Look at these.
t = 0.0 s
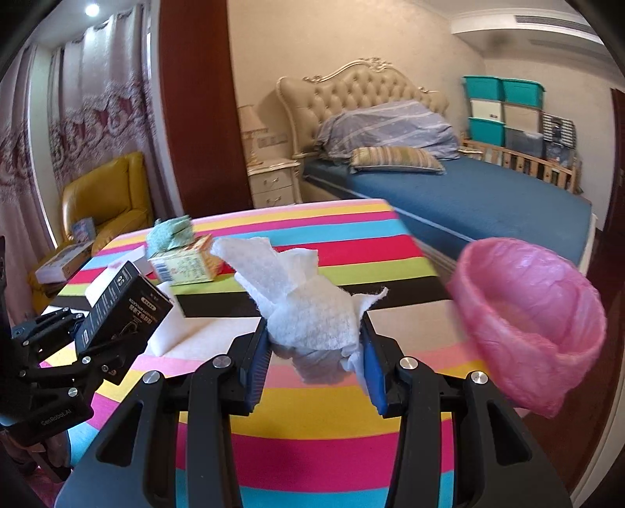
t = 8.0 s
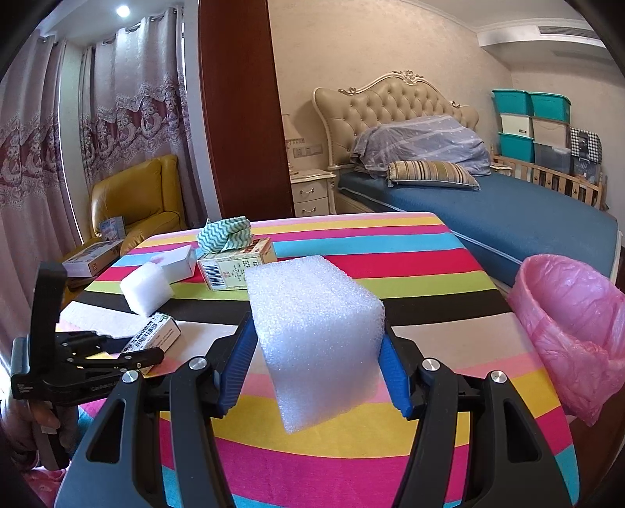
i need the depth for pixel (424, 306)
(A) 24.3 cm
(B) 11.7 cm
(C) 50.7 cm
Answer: A
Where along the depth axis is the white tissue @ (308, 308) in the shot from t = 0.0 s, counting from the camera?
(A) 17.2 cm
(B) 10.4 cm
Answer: B
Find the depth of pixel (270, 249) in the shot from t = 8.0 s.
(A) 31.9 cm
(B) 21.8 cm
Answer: A
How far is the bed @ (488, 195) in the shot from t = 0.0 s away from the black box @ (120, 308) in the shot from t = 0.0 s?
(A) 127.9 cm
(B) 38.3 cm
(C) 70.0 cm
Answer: A
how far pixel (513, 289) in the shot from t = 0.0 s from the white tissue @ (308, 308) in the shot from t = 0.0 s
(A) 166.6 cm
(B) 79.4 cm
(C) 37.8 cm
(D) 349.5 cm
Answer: C
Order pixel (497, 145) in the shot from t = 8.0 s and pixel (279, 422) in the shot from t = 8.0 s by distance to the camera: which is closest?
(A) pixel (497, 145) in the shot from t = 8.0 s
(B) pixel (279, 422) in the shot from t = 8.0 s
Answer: B
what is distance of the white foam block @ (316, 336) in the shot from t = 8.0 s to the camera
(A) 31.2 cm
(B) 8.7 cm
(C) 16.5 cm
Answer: B
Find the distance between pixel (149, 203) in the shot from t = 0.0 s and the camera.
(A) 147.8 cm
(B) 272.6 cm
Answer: A
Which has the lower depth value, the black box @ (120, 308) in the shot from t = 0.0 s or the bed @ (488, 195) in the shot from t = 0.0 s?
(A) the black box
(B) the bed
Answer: A
